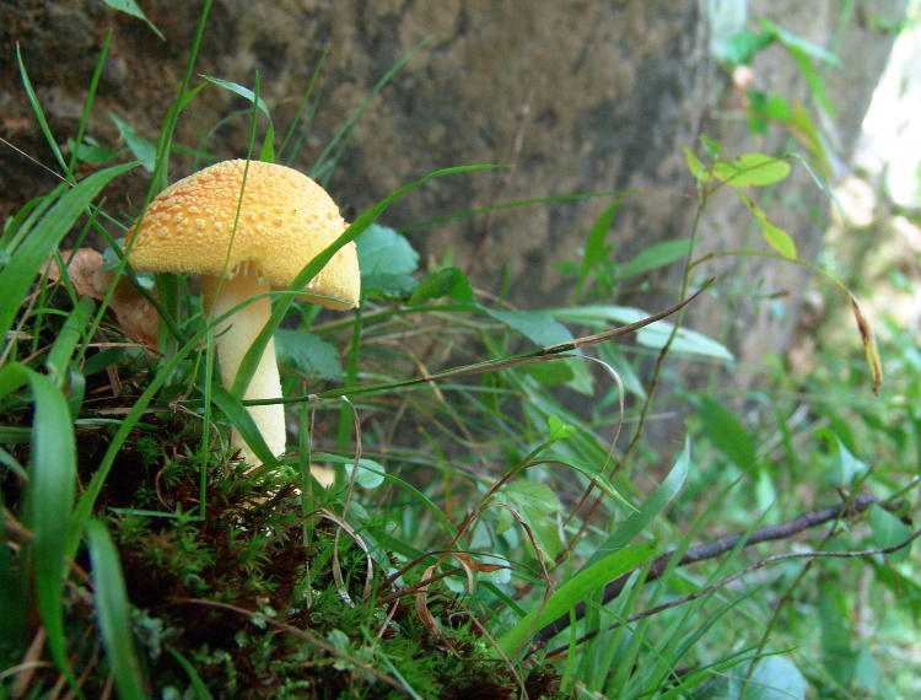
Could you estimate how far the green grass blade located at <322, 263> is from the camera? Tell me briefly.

Maybe 28.5 centimetres.

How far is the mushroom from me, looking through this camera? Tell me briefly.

29.6 centimetres from the camera.

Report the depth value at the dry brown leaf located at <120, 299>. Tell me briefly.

Approximately 32.5 centimetres.

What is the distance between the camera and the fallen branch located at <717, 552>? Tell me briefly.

Maybe 34.9 centimetres.

